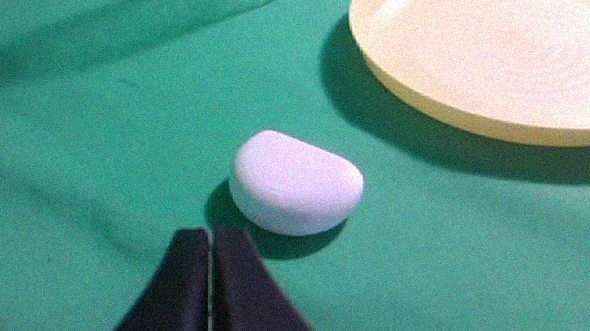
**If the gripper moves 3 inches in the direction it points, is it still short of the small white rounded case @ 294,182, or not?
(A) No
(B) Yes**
B

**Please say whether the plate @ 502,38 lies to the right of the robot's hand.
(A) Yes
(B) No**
A

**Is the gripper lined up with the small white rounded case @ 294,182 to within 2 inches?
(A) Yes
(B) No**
B

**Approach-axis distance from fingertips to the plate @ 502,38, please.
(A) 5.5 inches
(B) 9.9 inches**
B

